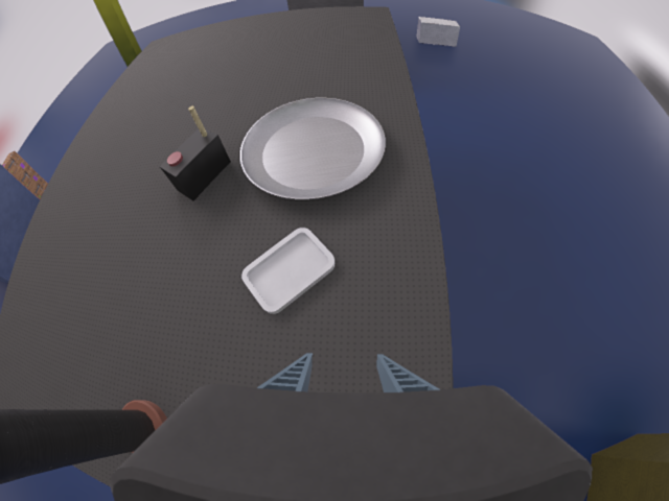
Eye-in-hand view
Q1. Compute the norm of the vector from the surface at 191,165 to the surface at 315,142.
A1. 227 millimetres

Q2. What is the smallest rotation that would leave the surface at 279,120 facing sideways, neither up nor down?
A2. 63°

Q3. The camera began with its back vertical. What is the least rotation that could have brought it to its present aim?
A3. 64°

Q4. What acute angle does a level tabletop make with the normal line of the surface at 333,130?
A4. 90°

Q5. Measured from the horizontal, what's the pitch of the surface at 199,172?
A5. 90°

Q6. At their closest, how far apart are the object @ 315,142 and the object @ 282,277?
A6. 45 millimetres

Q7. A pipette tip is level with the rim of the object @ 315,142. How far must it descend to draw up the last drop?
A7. 24 millimetres

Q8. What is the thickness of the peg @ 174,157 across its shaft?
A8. 28 millimetres

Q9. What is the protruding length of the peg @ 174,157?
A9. 7 millimetres

